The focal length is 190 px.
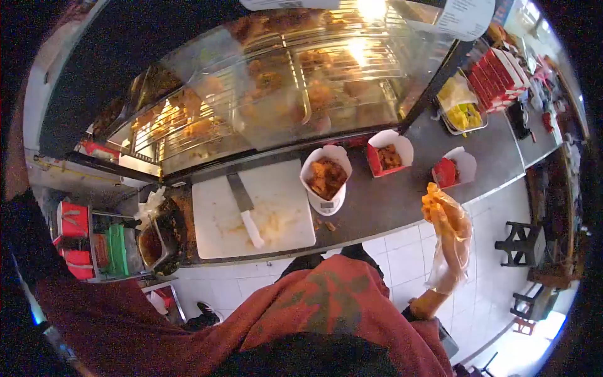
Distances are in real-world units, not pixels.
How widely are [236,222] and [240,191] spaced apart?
0.110 metres

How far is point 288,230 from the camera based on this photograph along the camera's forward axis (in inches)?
23.55

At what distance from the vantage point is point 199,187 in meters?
0.676

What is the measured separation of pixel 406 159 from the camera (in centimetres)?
49.7

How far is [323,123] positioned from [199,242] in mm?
605

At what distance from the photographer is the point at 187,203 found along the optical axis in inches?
26.43

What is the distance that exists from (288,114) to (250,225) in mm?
364

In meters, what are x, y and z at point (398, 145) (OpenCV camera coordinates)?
(0.286, -0.119, 0.507)

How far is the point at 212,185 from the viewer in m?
0.669

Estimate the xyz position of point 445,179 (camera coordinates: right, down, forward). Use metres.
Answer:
(0.479, -0.021, 0.507)

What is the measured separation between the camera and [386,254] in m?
1.242

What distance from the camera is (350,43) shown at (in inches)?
19.04

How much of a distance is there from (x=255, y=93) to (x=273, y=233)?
428 millimetres

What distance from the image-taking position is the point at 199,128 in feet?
1.611

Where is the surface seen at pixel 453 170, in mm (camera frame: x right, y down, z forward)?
(491, -50, 476)

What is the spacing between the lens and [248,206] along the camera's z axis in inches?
24.67
